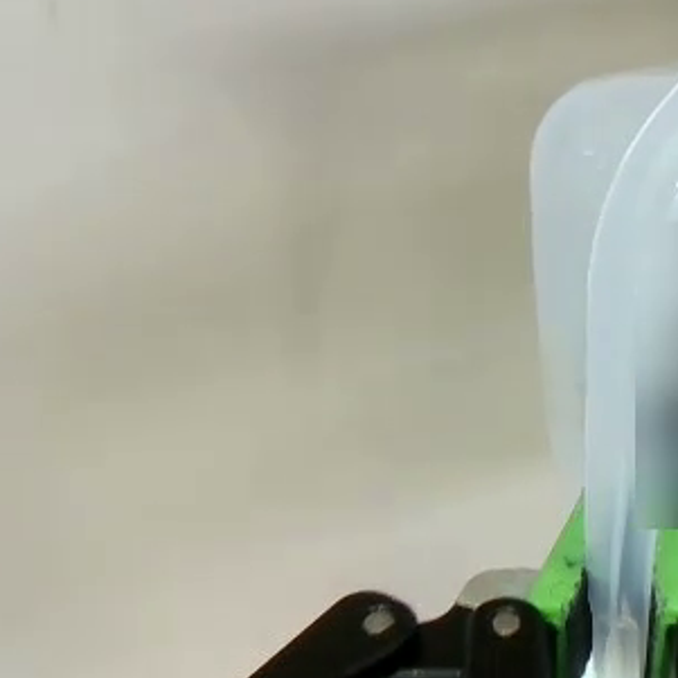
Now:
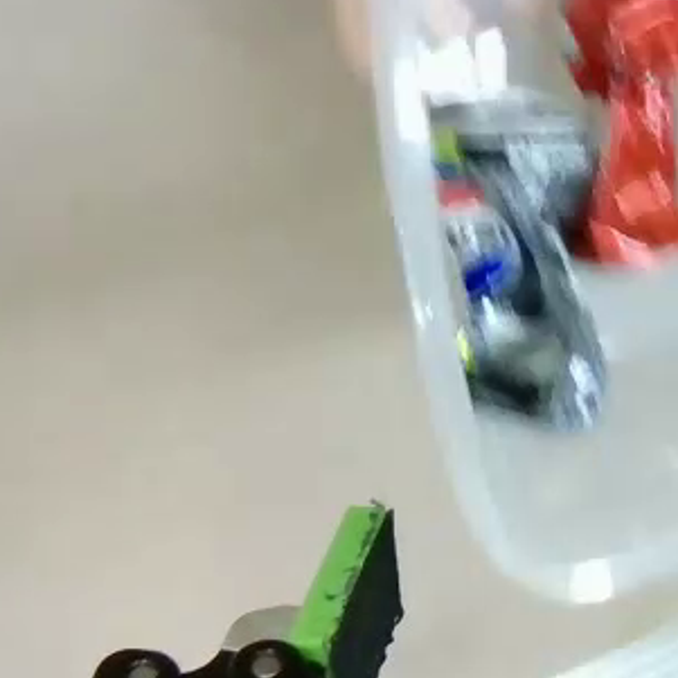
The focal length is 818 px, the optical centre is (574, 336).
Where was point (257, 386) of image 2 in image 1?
[231, 231]
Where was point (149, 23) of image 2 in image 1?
out of view
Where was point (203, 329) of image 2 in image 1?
[172, 156]
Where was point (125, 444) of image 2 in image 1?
[71, 295]
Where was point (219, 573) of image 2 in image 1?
[174, 469]
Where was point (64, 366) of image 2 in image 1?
[9, 193]
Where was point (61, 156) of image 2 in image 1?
out of view
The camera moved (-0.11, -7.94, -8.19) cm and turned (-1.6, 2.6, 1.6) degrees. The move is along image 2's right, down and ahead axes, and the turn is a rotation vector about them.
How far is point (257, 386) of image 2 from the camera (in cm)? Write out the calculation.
Match in image 1: (231, 231)
Lens distortion: too large to triangulate
Depth by eye ≈ 42.0 cm
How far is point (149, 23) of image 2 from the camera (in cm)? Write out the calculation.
Match in image 1: out of view, so can't triangulate
Depth by eye ≈ 33.5 cm
